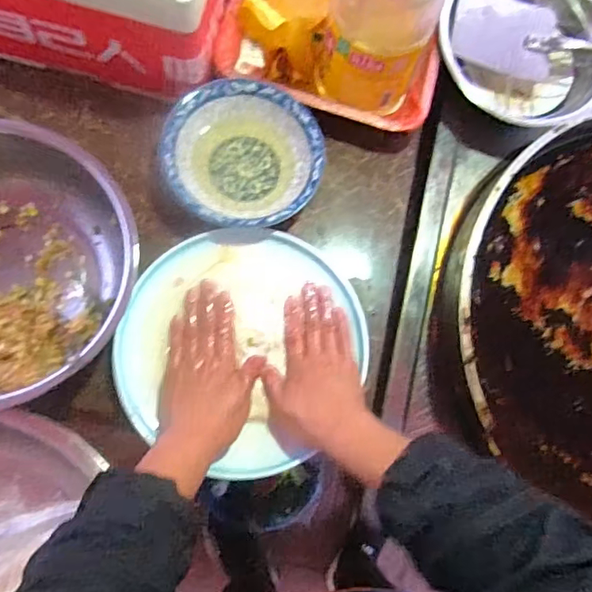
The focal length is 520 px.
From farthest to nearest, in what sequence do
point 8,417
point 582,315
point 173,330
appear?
1. point 582,315
2. point 173,330
3. point 8,417

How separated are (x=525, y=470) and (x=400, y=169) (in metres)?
0.39

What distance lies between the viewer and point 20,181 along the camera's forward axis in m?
0.58

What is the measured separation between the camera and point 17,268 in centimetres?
57.1

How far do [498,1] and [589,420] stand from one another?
1.758ft

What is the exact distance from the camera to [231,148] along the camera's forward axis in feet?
2.01

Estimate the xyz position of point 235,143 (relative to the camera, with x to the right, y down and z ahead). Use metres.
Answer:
(-0.071, -0.180, 0.615)

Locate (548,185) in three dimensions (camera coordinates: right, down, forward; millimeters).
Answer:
(327, -143, 661)

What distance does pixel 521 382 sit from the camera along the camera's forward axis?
0.61 metres

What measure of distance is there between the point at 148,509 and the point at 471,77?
62.1 cm

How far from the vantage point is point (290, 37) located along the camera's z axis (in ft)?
1.92

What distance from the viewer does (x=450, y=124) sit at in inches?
27.76

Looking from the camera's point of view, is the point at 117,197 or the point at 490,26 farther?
the point at 490,26

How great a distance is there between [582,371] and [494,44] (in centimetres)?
42.8

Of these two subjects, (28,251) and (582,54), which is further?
(582,54)

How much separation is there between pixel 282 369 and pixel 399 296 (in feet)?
0.61

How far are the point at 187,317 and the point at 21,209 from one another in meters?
0.22

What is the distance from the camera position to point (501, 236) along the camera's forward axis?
629mm

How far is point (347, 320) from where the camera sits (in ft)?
1.85

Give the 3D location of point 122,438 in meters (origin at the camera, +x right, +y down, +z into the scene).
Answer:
(-0.178, 0.147, 0.544)

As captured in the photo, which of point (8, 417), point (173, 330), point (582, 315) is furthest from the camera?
point (582, 315)

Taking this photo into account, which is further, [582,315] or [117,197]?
[582,315]

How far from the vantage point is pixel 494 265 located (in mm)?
623
